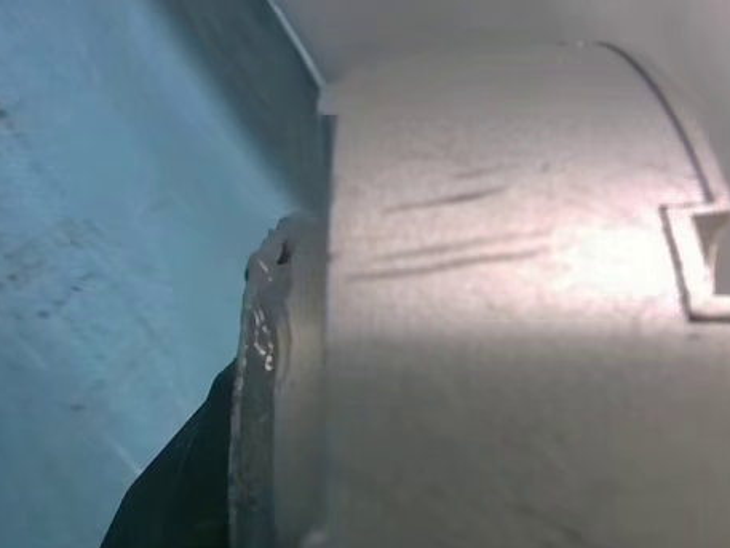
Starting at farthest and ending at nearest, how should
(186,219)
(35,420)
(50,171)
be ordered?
(186,219) → (50,171) → (35,420)

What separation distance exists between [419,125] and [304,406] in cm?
3.2

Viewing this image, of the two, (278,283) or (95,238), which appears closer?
(278,283)

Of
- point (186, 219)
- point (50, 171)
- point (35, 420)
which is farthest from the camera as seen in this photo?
point (186, 219)

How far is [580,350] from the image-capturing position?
0.058m

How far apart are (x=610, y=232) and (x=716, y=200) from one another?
1.2 centimetres

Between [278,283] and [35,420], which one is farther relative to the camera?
[35,420]

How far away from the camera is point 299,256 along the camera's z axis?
65mm

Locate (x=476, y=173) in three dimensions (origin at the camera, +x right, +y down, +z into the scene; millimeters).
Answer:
(11, -10, 64)

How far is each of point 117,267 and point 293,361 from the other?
222mm

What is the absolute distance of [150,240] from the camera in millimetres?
296

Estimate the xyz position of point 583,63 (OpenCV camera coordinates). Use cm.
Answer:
(2.5, -2.4, 7.3)

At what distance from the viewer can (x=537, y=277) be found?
0.197 ft

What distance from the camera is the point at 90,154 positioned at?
28.9 centimetres

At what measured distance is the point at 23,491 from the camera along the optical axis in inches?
6.80

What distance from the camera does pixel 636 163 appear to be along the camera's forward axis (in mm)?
64

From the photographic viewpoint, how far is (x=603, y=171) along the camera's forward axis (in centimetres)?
6.4

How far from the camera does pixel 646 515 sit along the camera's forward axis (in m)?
0.055

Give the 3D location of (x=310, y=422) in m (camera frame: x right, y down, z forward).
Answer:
(-0.005, 0.014, 0.060)

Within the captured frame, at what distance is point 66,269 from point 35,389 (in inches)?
2.20

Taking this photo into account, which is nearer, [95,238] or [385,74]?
[385,74]

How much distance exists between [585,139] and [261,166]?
1.412 feet
